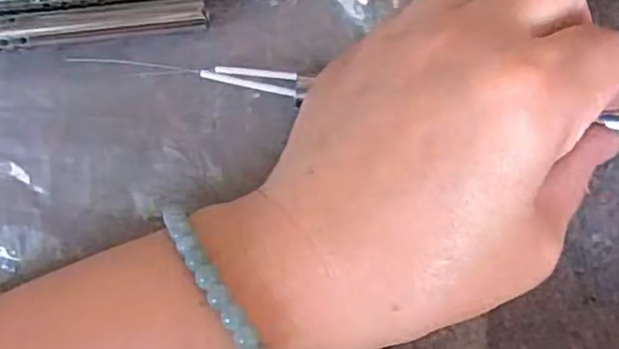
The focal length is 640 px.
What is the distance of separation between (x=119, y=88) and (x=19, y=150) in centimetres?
3.9

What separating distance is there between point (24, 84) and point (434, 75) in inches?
5.39

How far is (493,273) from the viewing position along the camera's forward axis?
15.1 cm

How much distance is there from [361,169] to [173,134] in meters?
0.080

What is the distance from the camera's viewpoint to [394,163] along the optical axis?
0.485ft

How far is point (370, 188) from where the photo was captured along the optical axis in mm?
149

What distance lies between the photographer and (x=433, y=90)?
147 millimetres

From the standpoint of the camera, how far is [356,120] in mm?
158

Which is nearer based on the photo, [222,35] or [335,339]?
[335,339]

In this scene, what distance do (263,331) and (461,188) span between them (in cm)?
5.4

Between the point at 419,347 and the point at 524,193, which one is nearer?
the point at 524,193

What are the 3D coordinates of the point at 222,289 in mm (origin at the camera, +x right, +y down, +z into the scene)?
(-20, 26, 149)

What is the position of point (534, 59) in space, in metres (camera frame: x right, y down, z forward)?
(0.050, -0.026, 0.143)

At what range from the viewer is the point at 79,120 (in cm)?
20.7

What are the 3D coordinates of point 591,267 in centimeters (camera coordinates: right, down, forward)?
(8.7, 2.8, 20.8)

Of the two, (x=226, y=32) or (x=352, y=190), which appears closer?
(x=352, y=190)

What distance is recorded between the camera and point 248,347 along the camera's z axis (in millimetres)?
144

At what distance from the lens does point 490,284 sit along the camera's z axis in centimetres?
15.1

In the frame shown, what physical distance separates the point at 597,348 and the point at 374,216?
104 mm

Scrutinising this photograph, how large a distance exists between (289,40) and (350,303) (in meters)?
0.097

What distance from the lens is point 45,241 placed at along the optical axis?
0.206 metres
